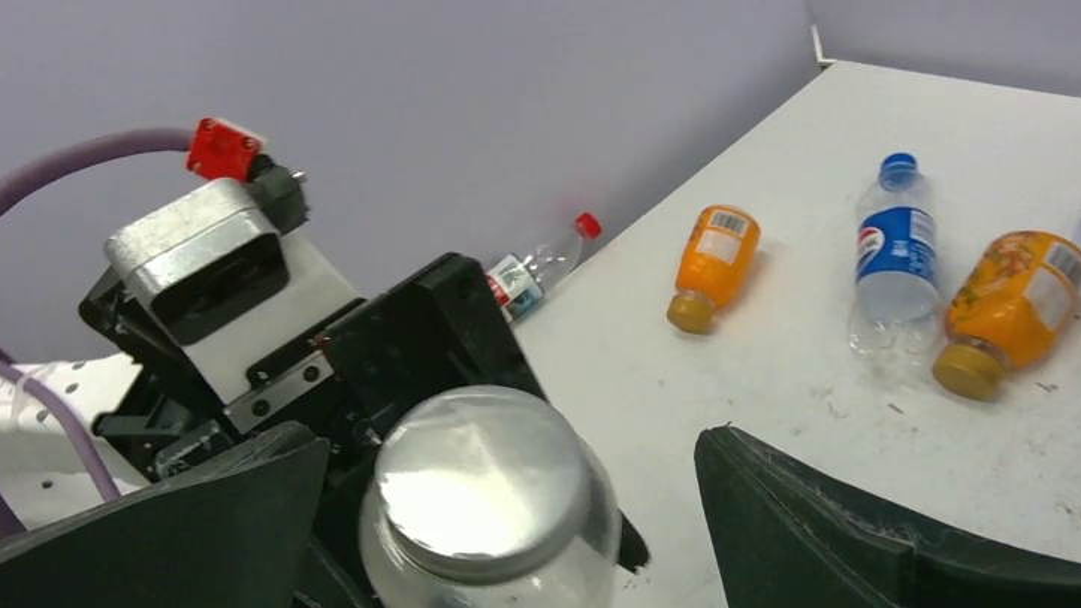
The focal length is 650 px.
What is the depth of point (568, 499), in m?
0.152
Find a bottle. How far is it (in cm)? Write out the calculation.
Location: (718, 257)
Edge pixels: (688, 330), (736, 210)
Apparent span = √((736 − 688)² + (330 − 210)²) = 129 px
Actual span ≈ 12.2 cm
Depth = focal length × actual span ÷ apparent span = 650 × 12.2 ÷ 129 = 61.5 cm
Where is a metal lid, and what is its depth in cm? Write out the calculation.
Location: (485, 477)
Edge pixels: (386, 516), (581, 451)
Apparent span = √((581 − 386)² + (516 − 451)²) = 206 px
Actual span ≈ 5.0 cm
Depth = focal length × actual span ÷ apparent span = 650 × 5.0 ÷ 206 = 15.8 cm
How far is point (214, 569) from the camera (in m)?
0.098
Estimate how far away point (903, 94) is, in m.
0.696
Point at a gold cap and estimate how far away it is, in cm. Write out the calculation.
Location: (968, 372)
Edge pixels: (958, 393), (978, 348)
Apparent span = √((978 − 958)² + (393 − 348)²) = 49 px
Actual span ≈ 3.5 cm
Depth = focal length × actual span ÷ apparent span = 650 × 3.5 ÷ 49 = 46.4 cm
